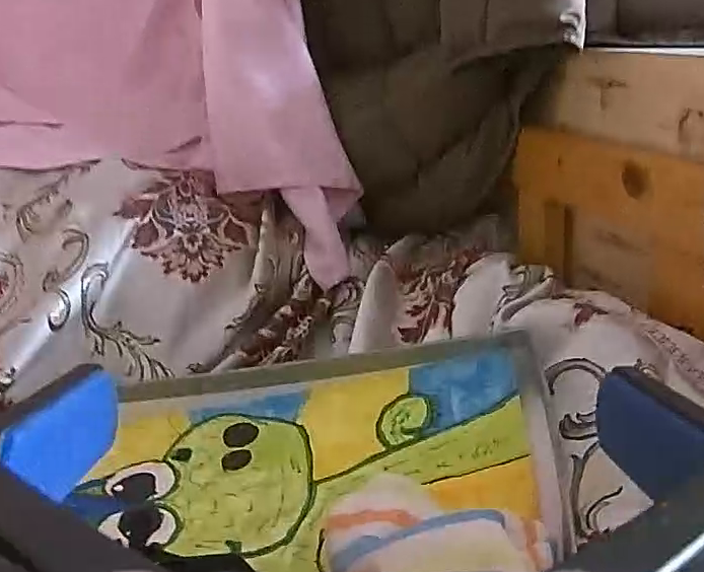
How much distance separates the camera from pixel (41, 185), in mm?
approximately 673mm
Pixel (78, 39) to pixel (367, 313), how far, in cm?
approximately 57.6cm
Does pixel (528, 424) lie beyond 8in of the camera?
yes
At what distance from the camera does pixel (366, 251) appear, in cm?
approximately 70.5cm
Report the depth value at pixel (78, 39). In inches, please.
approximately 35.0in
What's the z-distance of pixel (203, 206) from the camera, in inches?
approximately 26.5in
